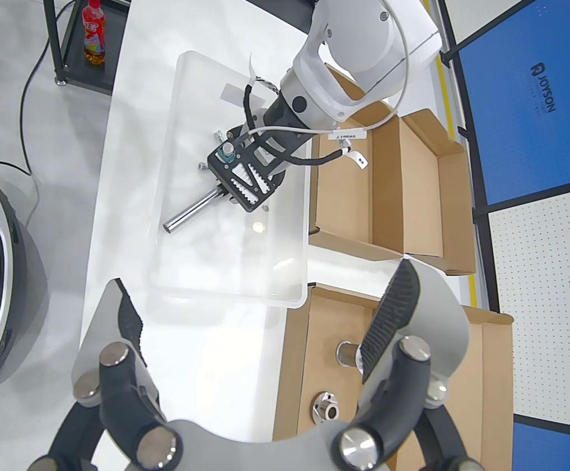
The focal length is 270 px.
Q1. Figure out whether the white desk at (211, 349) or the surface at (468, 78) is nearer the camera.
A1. It's the white desk at (211, 349).

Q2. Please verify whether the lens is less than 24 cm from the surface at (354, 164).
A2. no

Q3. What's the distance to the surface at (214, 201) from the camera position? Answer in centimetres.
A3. I'd estimate 39.3 cm.

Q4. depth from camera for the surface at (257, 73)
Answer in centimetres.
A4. Approximately 47.1 cm.

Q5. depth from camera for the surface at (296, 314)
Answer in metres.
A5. 0.377 m.

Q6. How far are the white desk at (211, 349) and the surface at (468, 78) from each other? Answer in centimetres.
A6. I'd say 190.7 cm.

